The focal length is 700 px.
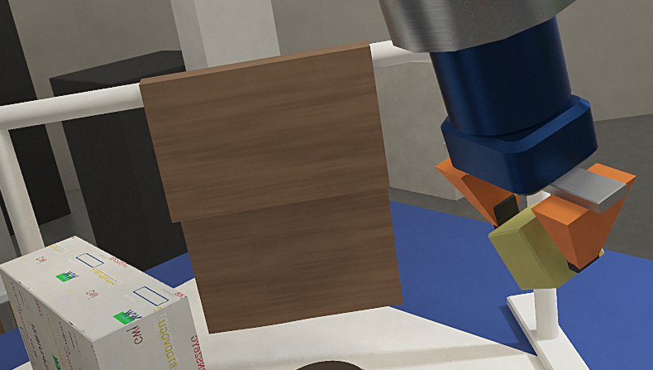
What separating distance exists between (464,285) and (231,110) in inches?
14.24

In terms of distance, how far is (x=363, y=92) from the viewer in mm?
552

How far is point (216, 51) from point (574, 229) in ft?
6.57

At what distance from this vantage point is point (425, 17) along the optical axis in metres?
0.27

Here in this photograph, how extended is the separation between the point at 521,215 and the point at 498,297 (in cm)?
40.0

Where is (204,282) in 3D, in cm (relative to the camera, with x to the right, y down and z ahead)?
(-10.9, 8.8, 63.2)

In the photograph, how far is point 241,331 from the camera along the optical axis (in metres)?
0.76

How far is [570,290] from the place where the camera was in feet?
2.40

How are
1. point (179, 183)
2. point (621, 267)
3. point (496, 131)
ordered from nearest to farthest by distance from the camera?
point (496, 131), point (179, 183), point (621, 267)

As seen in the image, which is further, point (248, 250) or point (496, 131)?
point (248, 250)

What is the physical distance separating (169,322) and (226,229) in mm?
237

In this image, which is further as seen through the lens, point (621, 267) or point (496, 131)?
point (621, 267)

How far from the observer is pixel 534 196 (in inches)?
23.28

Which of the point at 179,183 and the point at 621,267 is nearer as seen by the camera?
the point at 179,183

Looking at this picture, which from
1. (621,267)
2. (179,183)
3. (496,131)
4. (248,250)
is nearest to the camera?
(496,131)

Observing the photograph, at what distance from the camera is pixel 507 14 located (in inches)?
10.15

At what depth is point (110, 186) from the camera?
2465mm

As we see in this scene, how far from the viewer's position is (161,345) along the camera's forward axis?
379 millimetres

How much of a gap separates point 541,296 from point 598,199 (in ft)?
1.16

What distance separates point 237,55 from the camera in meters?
2.25

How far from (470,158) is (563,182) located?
0.137ft

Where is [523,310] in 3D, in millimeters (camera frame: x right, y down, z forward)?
(192, 122, 687)

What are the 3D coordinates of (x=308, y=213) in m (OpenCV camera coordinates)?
(-0.015, 0.024, 0.613)
